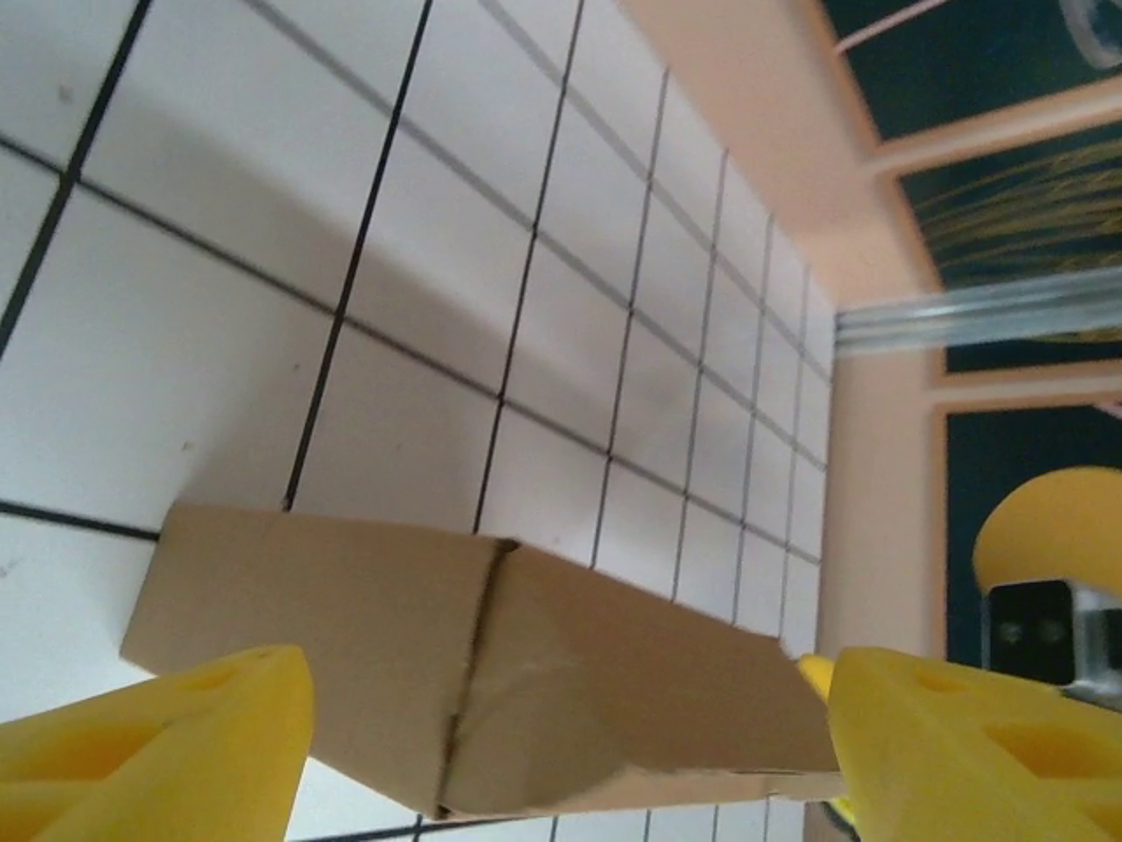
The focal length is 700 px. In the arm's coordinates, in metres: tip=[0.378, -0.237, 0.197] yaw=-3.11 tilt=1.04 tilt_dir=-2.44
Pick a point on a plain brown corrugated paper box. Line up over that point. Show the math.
Plain brown corrugated paper box: at (497, 679)
Going straight down, the gripper lands at: (64, 578)
Error right in the image ≈ 0.021 m
Error up in the image ≈ -0.009 m
Image right, in the arm's axes = (cos(yaw), sin(yaw)) = (cos(-3.11), sin(-3.11)) = (-1.000, -0.032)
Image up, in the arm's axes = (-sin(yaw), cos(yaw)) = (0.032, -1.000)
Move = error right × image right + error up × image up = 0.021 × (-1.000, -0.032) + (-0.009) × (0.032, -1.000) = (-0.021, 0.008) m
New position = tip + move = (0.378, -0.237) + (-0.021, 0.008) = (0.357, -0.229) m
Distance to move = √((-0.021)² + 0.008²) = 0.022 m
Lined up before moving (within 0.02 m)? 0.022 ≥ 0.02, so no
